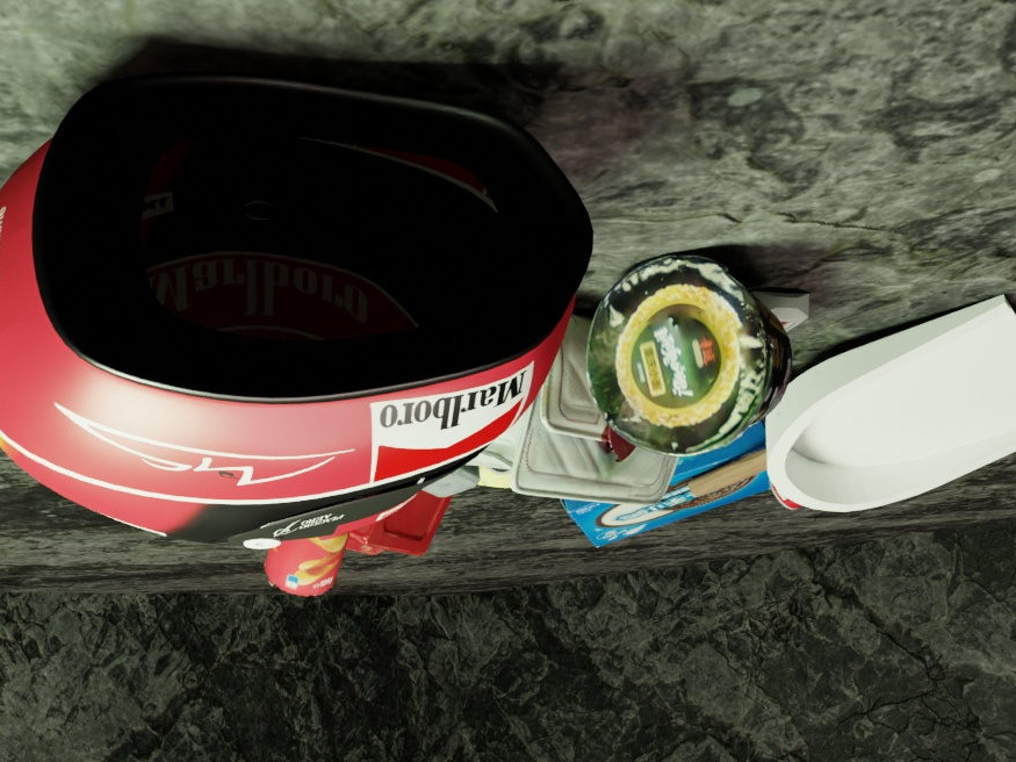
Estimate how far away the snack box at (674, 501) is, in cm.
124.1
